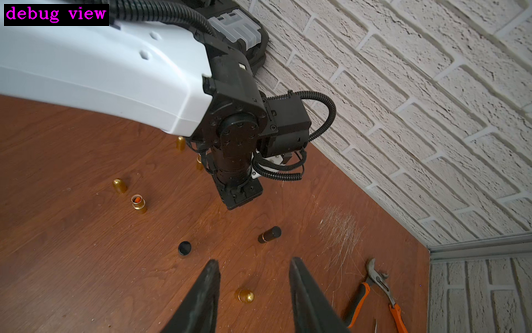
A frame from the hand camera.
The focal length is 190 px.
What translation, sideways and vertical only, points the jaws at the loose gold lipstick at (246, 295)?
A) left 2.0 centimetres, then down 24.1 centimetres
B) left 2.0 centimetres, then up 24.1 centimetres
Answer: A
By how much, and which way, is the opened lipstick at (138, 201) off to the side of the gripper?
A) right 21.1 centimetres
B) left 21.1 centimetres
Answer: B
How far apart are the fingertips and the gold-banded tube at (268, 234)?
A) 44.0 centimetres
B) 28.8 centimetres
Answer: B
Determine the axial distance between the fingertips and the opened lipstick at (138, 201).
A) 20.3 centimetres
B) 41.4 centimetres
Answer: A
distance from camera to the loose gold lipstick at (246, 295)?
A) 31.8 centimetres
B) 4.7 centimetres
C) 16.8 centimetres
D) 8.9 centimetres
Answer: A
